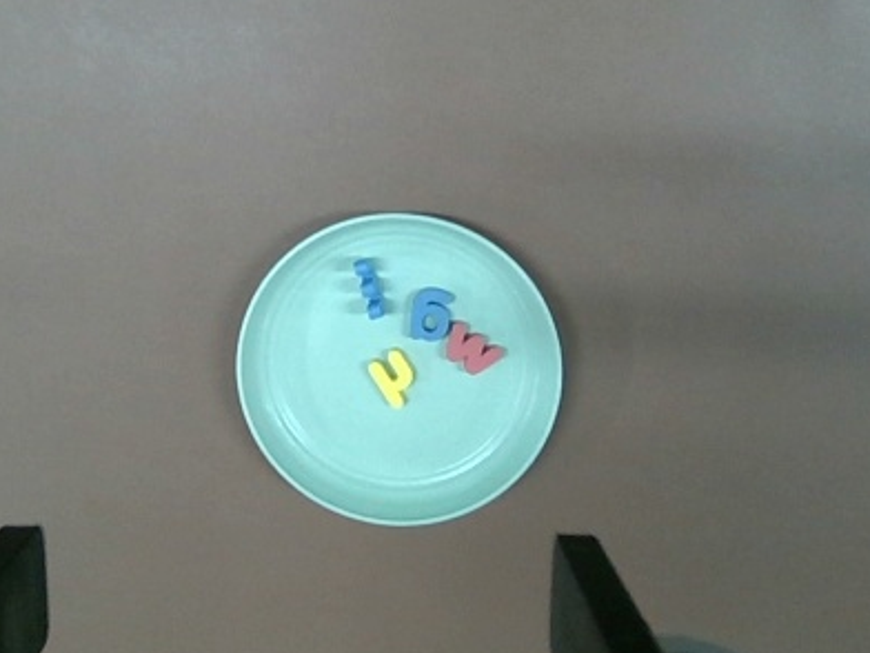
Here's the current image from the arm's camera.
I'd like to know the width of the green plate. 0.198 meters
